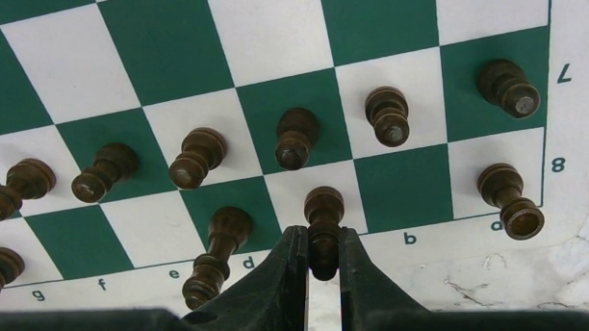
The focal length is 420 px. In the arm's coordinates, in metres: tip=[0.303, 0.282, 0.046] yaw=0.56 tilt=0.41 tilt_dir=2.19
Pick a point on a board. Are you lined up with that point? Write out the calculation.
Board: at (126, 46)
Going straight down, the gripper lands at: (328, 205)
Offset right in the image: about -0.069 m
Offset up in the image: about 0.062 m
Image right, in the arm's axes = (cos(yaw), sin(yaw)) = (cos(0.56), sin(0.56)) = (0.847, 0.531)
Image up, in the arm's axes = (-sin(yaw), cos(yaw)) = (-0.531, 0.847)
Move = offset right * image right + offset up * image up = -0.069 * (0.847, 0.531) + 0.062 * (-0.531, 0.847) = (-0.091, 0.016) m
New position = tip + move = (0.303, 0.282) + (-0.091, 0.016) = (0.212, 0.298) m
Length of the move = sqrt((-0.091)^2 + 0.016^2) = 0.092 m
Lined up (within 0.02 m)? 0.092 >= 0.02, so no
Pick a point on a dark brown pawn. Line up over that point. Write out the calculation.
Dark brown pawn: at (30, 176)
Going straight down, the gripper lands at: (328, 205)
Offset right in the image: about -0.117 m
Offset up in the image: about 0.014 m
Image right, in the arm's axes = (cos(yaw), sin(yaw)) = (cos(0.56), sin(0.56)) = (0.847, 0.531)
Image up, in the arm's axes = (-sin(yaw), cos(yaw)) = (-0.531, 0.847)
Move = offset right * image right + offset up * image up = -0.117 * (0.847, 0.531) + 0.014 * (-0.531, 0.847) = (-0.107, -0.050) m
New position = tip + move = (0.303, 0.282) + (-0.107, -0.050) = (0.196, 0.232) m
Length of the move = sqrt((-0.107)^2 + (-0.050)^2) = 0.118 m
Lined up before moving (within 0.02 m)? 0.118 >= 0.02, so no
